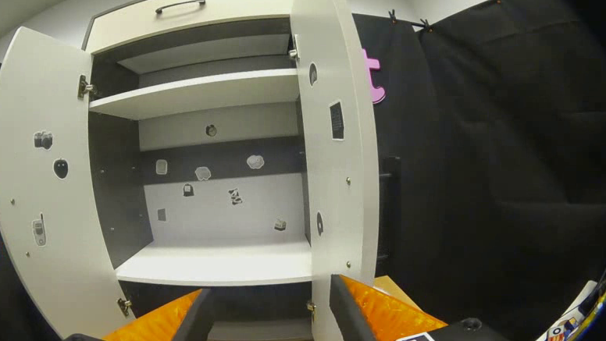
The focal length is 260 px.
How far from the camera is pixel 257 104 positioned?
87.3 centimetres

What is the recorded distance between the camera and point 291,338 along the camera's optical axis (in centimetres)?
63.0

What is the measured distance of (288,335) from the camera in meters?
0.639

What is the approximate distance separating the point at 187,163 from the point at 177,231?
296mm

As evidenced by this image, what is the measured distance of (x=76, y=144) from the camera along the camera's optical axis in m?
0.423

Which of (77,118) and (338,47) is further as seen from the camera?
(77,118)

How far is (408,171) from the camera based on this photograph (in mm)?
1215

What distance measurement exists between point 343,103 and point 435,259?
1.497 metres

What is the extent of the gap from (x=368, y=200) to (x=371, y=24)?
1.385 meters

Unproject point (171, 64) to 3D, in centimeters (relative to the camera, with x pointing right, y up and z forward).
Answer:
(-44.4, 43.7, 72.0)

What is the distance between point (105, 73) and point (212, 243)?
2.453 feet

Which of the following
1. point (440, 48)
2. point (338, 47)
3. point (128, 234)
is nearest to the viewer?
point (338, 47)

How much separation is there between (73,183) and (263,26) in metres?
0.669

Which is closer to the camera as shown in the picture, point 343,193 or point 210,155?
point 343,193

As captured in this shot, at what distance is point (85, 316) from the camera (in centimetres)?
31.1

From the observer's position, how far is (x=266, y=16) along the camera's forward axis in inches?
20.29

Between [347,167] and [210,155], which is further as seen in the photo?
[210,155]

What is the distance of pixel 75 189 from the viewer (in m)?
0.410

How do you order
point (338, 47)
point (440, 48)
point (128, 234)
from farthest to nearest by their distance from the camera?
point (440, 48), point (128, 234), point (338, 47)

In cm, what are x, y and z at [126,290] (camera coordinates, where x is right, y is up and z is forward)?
(-51.6, -40.9, 52.5)

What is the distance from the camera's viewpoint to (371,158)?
0.232m

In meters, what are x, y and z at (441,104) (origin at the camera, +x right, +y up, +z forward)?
(0.810, 0.429, 1.241)

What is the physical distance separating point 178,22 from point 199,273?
2.473 feet
